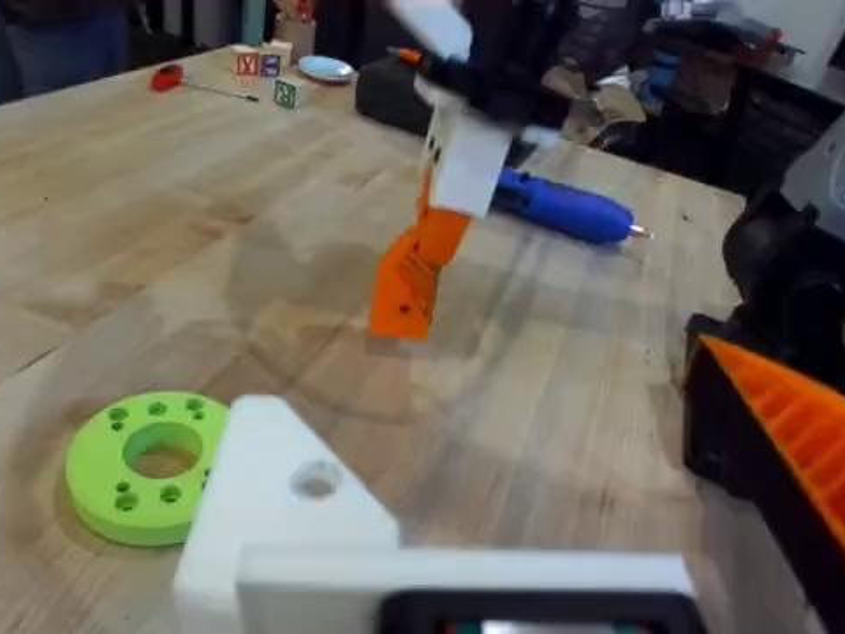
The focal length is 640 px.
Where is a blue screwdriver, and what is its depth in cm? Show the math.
Position in the image: (567, 208)
Endpoints: (560, 233), (575, 188)
Size in pixels = √((575 − 560)² + (233 − 188)²) = 47 px
True size ≈ 4.8 cm
Distance = focal length × true size / size in pixels = 640 × 4.8 / 47 = 65.4 cm
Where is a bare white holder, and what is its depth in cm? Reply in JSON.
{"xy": [291, 511], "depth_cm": 10.0}
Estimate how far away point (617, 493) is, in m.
0.390
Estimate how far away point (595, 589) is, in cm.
8.0
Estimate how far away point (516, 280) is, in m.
0.577
